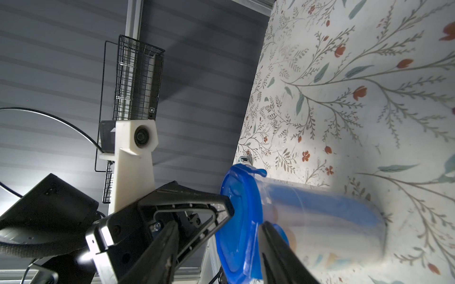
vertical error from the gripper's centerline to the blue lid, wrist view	Down 36 millimetres.
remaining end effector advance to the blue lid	11 millimetres.
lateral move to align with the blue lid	Right 13 millimetres.
